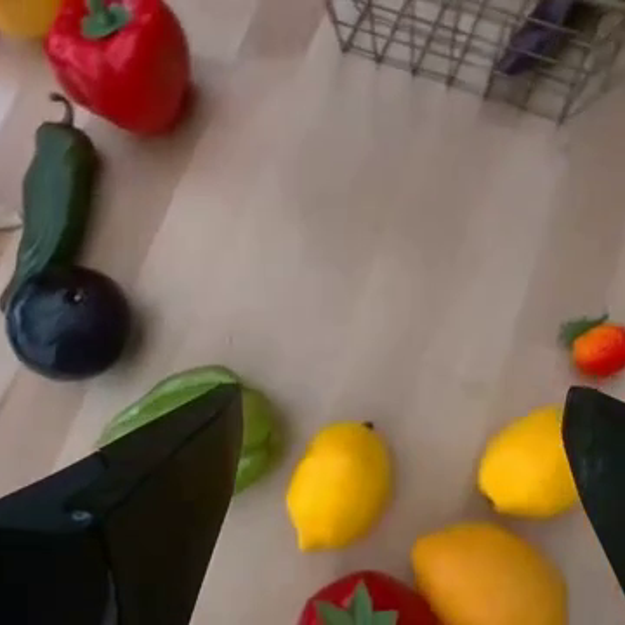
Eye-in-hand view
Say someone nudges the purple eggplant seen at (535, 42) straight away from the middle of the picture. Would it slide left or right?
Answer: right
Going sideways from the right border of the picture to the yellow lemon seen at (339, 492), would the path cross the purple eggplant seen at (535, 42)'s horizontal position?
Answer: yes
If this photo were flipped upside down, would the purple eggplant seen at (535, 42) appear above the small red tomato seen at (365, 598)?
Answer: no
